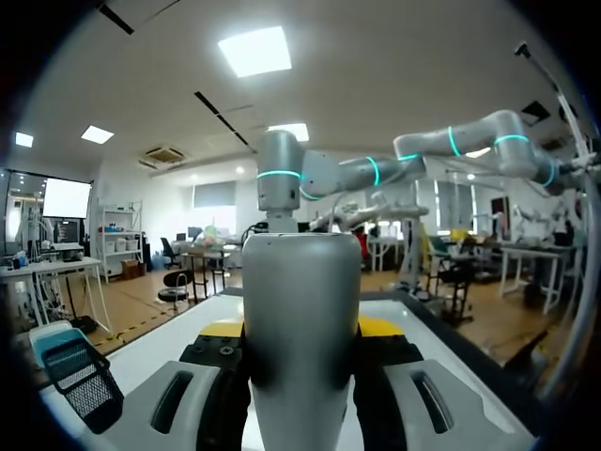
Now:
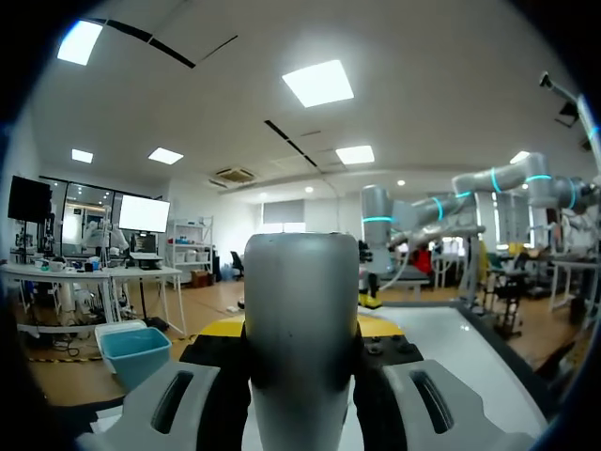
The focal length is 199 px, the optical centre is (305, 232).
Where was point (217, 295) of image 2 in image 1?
[149, 286]
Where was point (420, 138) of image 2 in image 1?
[360, 118]
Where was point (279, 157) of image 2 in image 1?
[209, 134]
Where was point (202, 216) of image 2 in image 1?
[131, 201]
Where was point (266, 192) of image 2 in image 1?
[196, 173]
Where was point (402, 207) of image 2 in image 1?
[317, 159]
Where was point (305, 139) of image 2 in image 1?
[236, 114]
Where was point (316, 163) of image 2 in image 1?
[248, 141]
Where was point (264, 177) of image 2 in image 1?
[194, 156]
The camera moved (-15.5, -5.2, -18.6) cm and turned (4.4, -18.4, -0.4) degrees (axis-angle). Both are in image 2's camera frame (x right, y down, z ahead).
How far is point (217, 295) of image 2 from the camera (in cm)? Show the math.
In image 1: (149, 286)
Lens distortion: too large to triangulate
Depth by eye ≈ 355.1 cm
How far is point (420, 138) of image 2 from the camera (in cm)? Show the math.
In image 1: (360, 118)
Lens distortion: too large to triangulate
Depth by eye ≈ 248.5 cm
